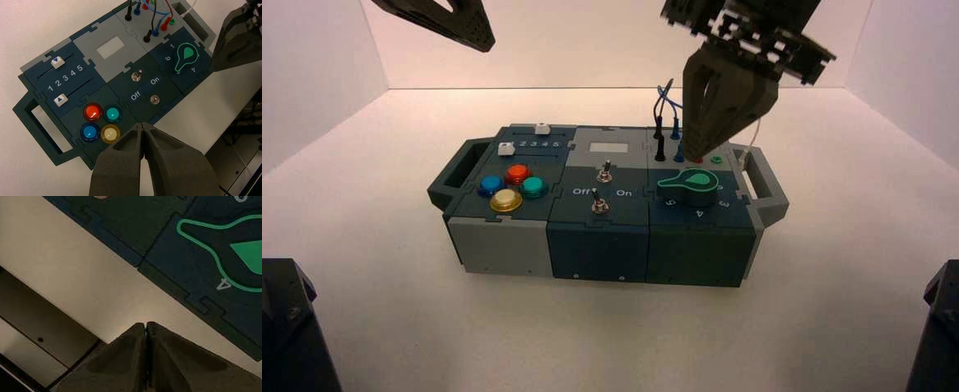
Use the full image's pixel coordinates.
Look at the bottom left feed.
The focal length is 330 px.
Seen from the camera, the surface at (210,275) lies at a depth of 0.20 m.
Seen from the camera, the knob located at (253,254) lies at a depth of 0.17 m.
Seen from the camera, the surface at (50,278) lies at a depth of 0.36 m.
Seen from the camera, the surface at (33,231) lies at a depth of 0.34 m.
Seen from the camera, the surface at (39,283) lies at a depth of 0.37 m.
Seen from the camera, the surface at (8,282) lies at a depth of 0.59 m.
